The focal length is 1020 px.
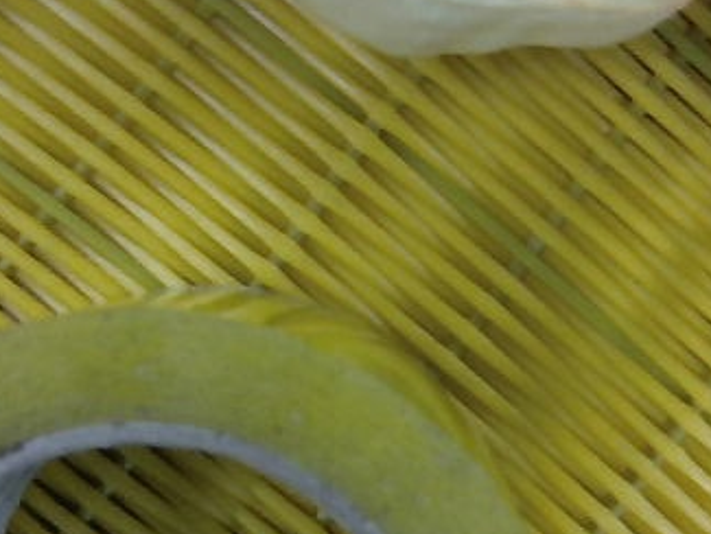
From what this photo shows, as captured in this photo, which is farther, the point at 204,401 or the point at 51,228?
the point at 51,228

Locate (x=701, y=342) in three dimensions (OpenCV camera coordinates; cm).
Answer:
(5.9, 1.3, 17.1)

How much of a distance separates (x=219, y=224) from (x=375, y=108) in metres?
0.032

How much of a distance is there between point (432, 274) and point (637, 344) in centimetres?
3.7

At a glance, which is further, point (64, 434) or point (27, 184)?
point (27, 184)

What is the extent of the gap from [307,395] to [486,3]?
5.7 cm

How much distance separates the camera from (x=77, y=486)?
17.2 cm

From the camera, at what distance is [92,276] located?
0.172 m

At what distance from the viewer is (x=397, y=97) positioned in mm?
170

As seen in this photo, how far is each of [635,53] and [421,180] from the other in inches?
1.60

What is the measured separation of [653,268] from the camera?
0.563ft

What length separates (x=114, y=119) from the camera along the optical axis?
17.1cm

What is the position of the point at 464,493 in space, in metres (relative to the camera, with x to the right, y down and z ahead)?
(0.013, 0.028, 0.122)

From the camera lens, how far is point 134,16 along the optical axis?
0.170 metres

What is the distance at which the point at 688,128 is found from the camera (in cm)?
16.9

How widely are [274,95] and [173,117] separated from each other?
17 mm

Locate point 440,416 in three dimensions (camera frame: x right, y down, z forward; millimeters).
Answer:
(11, 20, 133)

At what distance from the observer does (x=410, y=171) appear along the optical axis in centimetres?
17.1

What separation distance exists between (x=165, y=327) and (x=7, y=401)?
22 mm

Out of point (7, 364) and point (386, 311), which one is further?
point (386, 311)

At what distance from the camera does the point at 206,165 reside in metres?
0.171
